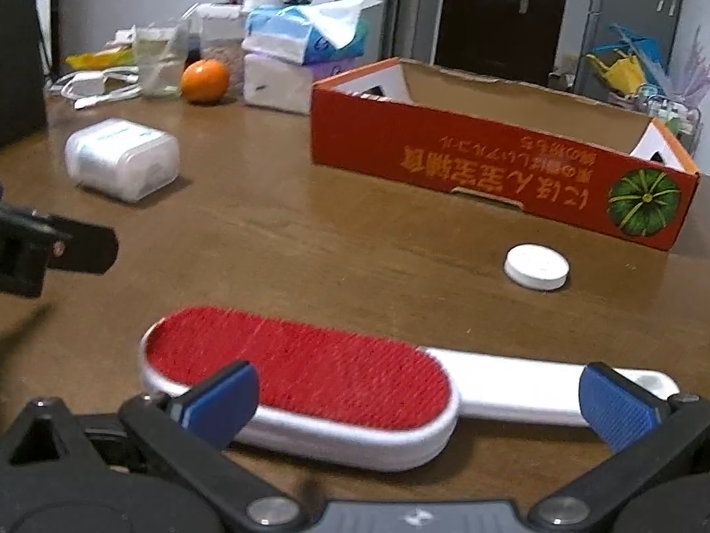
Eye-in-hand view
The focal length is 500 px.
Facing the same way as the lens, would the red cardboard box near column 564, row 157 be off to your left or right?

Right.

If the white round cap near column 538, row 268 were pushed sideways toward the image's middle, would it go left or right?

Left.

